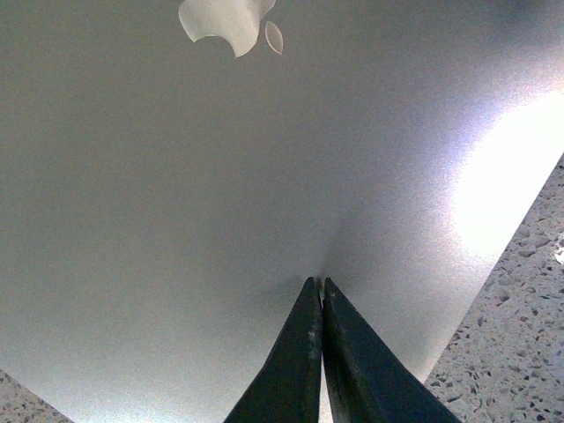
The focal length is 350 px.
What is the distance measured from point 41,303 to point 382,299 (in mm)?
117

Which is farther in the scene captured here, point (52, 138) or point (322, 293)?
point (52, 138)

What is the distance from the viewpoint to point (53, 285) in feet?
0.399

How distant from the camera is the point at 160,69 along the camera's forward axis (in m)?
0.105

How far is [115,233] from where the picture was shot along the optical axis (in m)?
0.113

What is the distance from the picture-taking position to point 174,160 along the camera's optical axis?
106 mm

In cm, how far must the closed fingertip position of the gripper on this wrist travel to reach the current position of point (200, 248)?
3.6

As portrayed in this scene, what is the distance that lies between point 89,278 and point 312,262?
0.076 m

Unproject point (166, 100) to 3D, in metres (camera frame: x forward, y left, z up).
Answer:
(0.105, 0.035, 0.035)

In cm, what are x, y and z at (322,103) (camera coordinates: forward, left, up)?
(9.5, -1.1, 3.1)

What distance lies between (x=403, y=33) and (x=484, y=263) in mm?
65

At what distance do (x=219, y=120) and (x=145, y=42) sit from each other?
1.33 inches

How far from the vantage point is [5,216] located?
12.3cm

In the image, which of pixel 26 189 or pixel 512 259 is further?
pixel 26 189

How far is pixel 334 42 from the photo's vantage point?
3.64 inches

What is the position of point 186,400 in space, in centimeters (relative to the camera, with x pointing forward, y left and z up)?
(11.4, 3.1, -6.0)

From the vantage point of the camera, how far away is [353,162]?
95 mm

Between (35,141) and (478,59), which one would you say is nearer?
(478,59)

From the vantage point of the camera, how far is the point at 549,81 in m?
0.084

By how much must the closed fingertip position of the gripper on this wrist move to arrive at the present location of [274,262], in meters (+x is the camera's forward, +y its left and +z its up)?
(0.002, 0.011, 0.008)

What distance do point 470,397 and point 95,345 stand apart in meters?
0.124

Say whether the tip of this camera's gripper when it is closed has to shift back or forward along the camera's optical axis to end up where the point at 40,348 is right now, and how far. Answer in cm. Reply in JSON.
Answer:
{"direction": "forward", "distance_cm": 2.4}

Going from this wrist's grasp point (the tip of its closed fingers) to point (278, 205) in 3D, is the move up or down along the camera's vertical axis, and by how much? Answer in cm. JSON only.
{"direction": "up", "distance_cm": 2.4}

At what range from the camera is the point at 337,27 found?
9.2 centimetres

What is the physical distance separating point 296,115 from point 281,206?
1.02 inches
